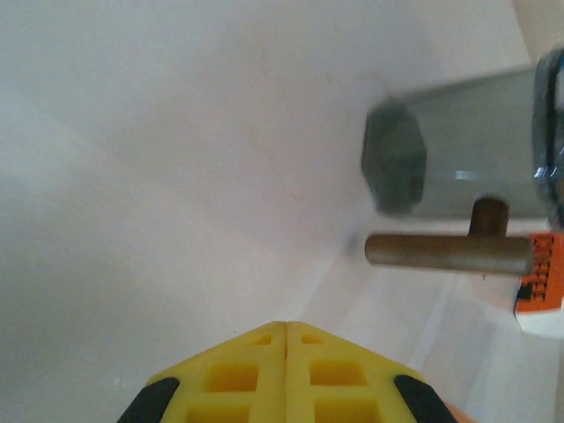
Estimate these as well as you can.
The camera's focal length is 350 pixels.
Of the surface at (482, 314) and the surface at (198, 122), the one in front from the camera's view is the surface at (198, 122).
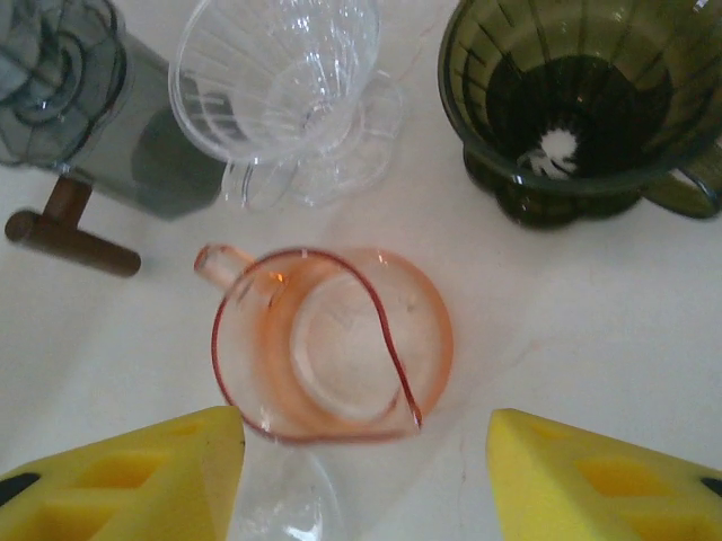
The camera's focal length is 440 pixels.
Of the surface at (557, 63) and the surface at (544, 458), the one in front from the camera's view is the surface at (544, 458).
